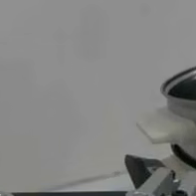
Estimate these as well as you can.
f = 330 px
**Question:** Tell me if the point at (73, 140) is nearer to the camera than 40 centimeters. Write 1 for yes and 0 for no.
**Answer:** 0

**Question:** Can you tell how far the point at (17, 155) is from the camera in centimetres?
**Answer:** 70.9 centimeters

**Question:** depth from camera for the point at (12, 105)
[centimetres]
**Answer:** 68.6 centimeters

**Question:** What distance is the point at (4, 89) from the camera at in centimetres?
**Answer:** 67.7 centimeters

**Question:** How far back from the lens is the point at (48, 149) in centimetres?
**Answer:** 71.5 centimeters

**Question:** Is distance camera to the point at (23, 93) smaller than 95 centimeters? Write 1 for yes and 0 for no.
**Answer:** 1

